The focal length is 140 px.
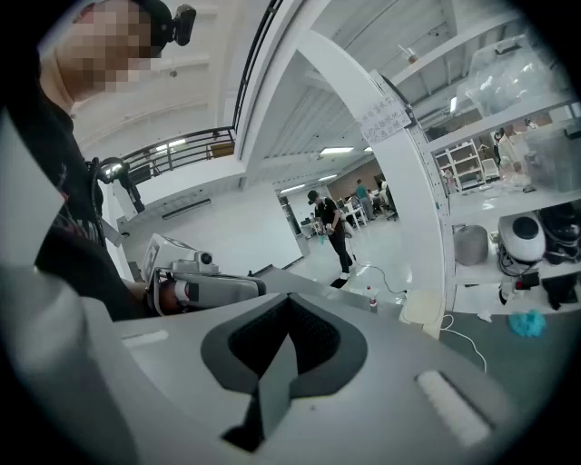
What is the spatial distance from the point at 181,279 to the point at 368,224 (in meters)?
5.818

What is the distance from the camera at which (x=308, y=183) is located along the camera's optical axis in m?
5.231

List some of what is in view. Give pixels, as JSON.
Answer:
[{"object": "bin", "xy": [421, 309]}]

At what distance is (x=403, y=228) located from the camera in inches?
28.17

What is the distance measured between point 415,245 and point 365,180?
5.205 metres

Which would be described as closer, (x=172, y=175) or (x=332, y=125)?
(x=172, y=175)

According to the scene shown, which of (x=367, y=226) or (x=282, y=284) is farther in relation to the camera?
(x=367, y=226)

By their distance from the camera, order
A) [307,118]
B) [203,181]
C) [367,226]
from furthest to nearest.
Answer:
[367,226]
[203,181]
[307,118]

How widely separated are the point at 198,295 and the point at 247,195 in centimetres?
429.3

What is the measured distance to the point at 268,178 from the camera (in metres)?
4.357

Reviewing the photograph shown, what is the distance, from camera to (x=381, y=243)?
306.0cm

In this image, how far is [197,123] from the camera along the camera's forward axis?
267.5cm

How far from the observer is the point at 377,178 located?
15.609 ft

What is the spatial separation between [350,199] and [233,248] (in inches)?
176.25

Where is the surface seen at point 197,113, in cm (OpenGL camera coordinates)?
(-227.8, 283.9, -238.8)

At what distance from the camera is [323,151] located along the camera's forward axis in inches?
116.10

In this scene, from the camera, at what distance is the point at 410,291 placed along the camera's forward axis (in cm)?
117.5

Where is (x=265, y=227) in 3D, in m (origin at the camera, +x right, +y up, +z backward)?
(-0.752, 0.010, -4.218)
